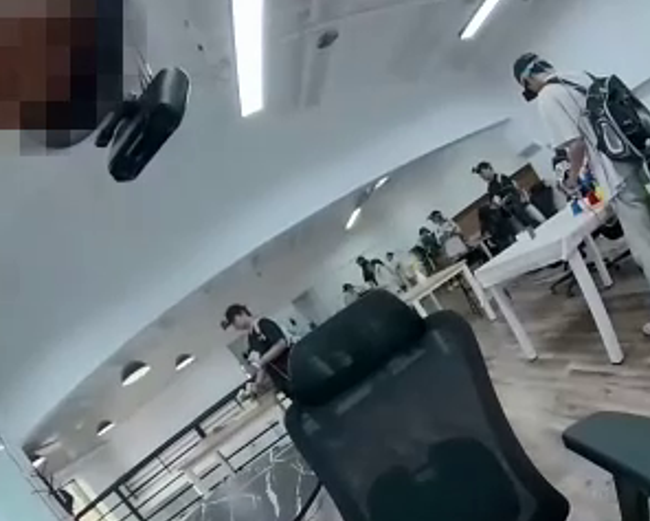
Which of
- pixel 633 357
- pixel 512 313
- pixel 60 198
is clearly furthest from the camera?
pixel 60 198

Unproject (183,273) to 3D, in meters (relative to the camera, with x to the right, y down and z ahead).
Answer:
(-1.808, 0.100, 4.152)

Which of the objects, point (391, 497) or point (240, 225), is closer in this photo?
point (391, 497)

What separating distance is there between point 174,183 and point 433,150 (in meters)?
3.777

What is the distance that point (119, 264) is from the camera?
4015 millimetres

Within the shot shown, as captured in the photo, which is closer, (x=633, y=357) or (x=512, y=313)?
(x=633, y=357)

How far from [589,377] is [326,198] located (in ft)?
12.332

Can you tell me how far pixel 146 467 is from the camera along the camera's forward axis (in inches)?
150.26

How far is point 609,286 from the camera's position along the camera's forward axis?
2.687 metres

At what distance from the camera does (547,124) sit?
68.02 inches

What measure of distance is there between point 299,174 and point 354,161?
32.04 inches

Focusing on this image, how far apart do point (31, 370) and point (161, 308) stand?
6.849 feet

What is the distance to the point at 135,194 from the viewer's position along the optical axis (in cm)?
422.3

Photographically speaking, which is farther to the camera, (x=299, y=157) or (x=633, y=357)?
(x=299, y=157)

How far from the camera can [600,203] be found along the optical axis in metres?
1.921

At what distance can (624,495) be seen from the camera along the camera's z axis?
0.286 metres

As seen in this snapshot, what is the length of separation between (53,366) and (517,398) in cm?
530.8

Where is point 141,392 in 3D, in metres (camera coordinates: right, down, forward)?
(-3.273, 2.100, 5.040)

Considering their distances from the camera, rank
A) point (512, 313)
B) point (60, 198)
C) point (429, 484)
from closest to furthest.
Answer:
point (429, 484) < point (512, 313) < point (60, 198)

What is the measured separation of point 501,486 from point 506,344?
289.2cm

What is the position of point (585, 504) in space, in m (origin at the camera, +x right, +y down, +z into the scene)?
(1.079, 0.888, 0.848)

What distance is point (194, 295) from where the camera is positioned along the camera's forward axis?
4.232 meters

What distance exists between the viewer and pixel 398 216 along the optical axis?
5.979 meters
